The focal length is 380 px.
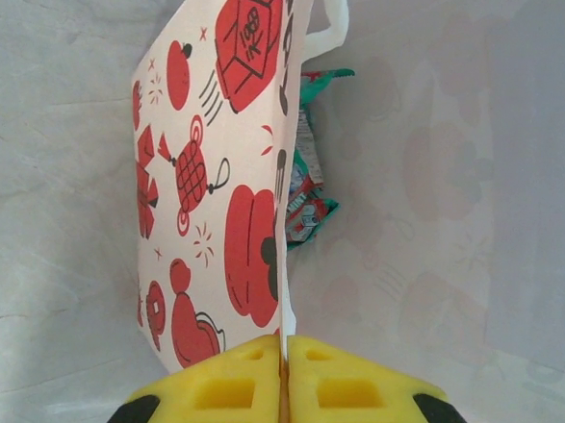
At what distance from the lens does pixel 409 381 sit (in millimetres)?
67

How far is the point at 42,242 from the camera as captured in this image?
0.883 feet

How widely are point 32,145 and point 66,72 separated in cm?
6.0

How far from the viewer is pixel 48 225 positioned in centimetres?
27.1

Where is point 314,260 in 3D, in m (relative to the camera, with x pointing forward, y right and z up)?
(0.385, 0.032, -0.049)

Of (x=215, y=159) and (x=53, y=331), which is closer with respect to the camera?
(x=215, y=159)

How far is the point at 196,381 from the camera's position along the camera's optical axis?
0.068 metres

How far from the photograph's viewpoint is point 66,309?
0.277m

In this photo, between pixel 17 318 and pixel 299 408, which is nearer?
pixel 299 408

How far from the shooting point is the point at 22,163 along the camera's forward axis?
0.860 ft

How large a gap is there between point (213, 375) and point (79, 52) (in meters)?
0.292

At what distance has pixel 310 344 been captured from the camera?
8.3cm

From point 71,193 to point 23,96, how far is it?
0.242 feet

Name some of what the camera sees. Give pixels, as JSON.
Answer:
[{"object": "teal pouch", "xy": [310, 182]}]

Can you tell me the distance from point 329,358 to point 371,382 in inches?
0.41

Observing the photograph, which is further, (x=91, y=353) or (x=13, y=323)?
(x=91, y=353)

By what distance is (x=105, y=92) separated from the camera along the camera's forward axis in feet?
0.948

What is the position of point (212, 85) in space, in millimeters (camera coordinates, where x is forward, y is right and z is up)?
(151, -28, 50)
